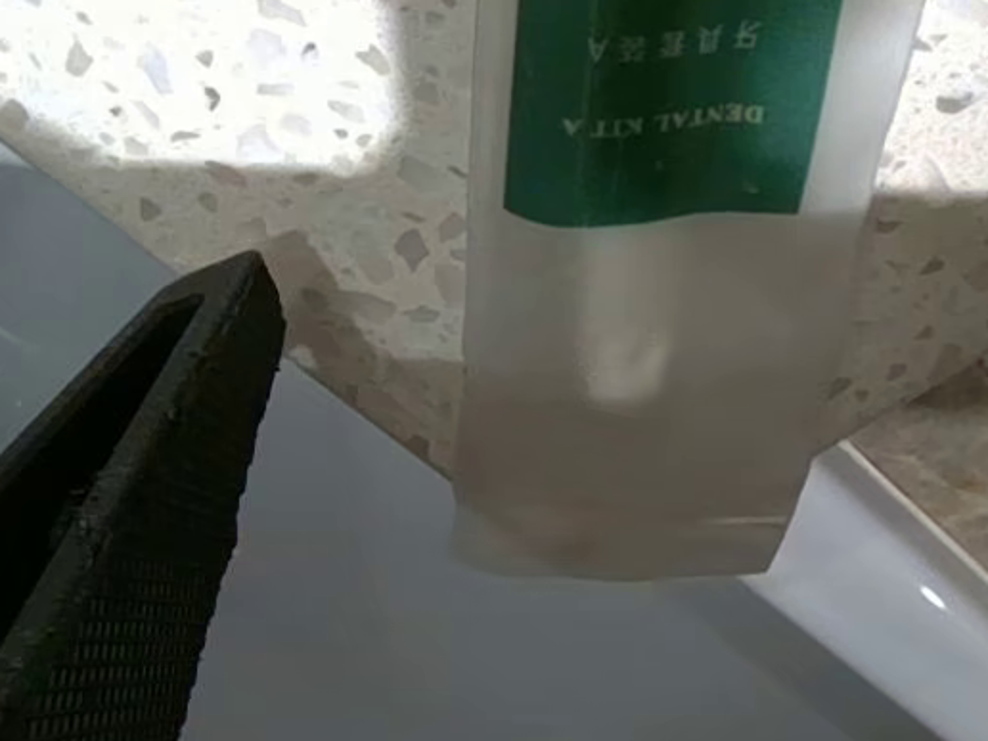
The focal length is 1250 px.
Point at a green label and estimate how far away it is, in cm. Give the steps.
Location: (673, 23)
Opposite edges: (514, 70), (826, 77)
Span in the image = sqrt((826 - 514)^2 + (77 - 70)^2) = 312 px
Real span ≈ 2.8 cm
Distance = focal length * real span / span in the image = 1250 * 2.8 / 312 = 11.2 cm
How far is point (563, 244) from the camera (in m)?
0.126
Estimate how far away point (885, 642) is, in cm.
52.5
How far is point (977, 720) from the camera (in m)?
0.555
